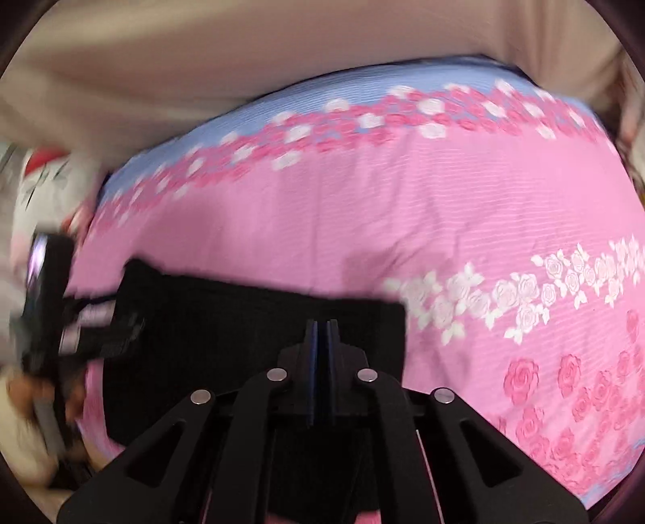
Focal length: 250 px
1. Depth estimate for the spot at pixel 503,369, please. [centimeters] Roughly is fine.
13 centimeters.
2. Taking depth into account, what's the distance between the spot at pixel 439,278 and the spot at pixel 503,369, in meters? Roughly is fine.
0.09 meters.
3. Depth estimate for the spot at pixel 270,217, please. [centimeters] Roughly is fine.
25 centimeters.
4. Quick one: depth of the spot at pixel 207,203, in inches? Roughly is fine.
12 inches.
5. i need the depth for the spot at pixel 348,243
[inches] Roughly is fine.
8 inches.
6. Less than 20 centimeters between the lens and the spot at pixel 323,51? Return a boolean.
False
